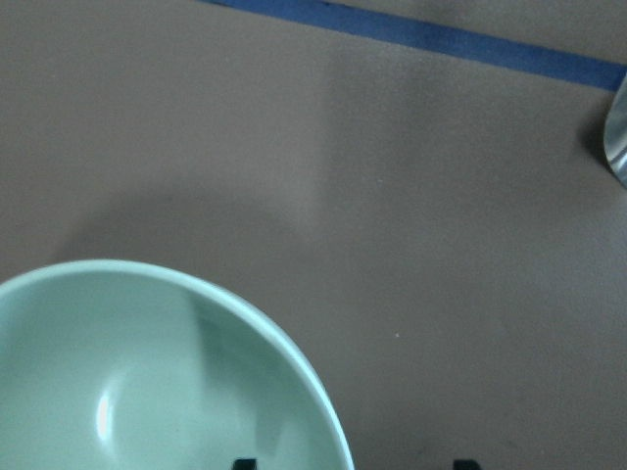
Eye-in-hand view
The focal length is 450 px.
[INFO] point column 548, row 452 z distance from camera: 0.163 metres
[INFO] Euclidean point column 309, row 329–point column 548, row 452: 0.097 metres
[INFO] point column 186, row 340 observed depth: 0.169 metres
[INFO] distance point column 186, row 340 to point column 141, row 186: 0.062 metres
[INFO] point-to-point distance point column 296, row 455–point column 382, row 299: 0.065 metres
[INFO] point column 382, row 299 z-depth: 0.169 metres
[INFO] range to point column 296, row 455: 0.163 metres
